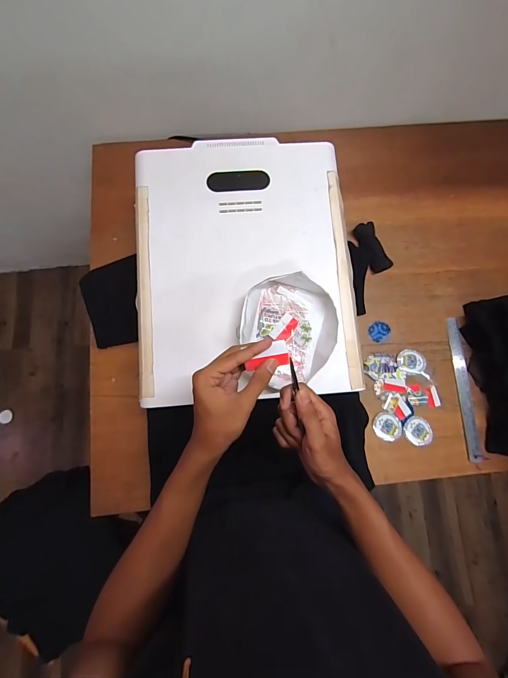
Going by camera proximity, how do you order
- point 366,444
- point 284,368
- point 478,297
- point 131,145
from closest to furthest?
point 284,368
point 366,444
point 478,297
point 131,145

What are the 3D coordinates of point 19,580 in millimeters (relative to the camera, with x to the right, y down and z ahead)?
(-556, 572, 764)

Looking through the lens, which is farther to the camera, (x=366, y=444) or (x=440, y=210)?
(x=440, y=210)

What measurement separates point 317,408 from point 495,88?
3.344ft

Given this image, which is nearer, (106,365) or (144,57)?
(106,365)

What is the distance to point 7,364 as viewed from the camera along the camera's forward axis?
60.41 inches

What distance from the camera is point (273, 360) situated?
1.258ft

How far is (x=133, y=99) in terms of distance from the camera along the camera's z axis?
0.87m

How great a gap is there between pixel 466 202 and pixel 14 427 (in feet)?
6.24

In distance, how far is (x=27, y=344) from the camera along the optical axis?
5.126ft

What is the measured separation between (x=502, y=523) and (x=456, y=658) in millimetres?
1525

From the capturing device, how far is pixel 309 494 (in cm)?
53.2

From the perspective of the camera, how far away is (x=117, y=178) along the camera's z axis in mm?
821

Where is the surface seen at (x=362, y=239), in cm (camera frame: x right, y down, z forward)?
(26.6, -24.5, 78.8)

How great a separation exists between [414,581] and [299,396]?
250 mm

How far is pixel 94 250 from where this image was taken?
0.79 metres

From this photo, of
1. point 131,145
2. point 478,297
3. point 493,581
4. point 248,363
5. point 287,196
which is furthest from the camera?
point 493,581

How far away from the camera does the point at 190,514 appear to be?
37.9 cm

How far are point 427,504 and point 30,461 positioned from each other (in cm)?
177.9

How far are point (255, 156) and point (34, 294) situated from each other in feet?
4.71

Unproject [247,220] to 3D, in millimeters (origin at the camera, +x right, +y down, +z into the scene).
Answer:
(-13, -230, 623)

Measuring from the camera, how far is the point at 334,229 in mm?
624
